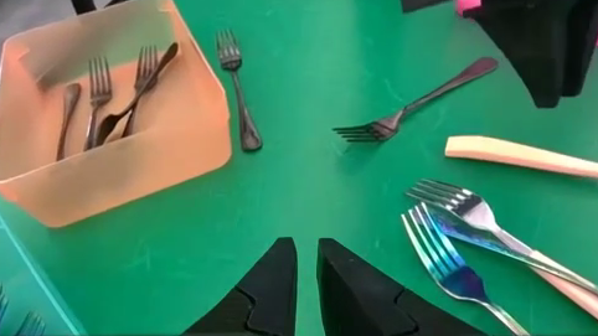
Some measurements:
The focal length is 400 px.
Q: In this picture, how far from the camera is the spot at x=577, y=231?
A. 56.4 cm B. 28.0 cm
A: B. 28.0 cm
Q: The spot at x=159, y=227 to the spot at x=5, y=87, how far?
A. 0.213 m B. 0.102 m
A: A. 0.213 m
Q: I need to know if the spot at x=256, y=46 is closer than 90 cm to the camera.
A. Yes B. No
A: A. Yes
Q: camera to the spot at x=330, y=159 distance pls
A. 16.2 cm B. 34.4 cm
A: B. 34.4 cm
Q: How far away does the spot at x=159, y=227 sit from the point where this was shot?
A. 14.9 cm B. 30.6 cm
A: B. 30.6 cm
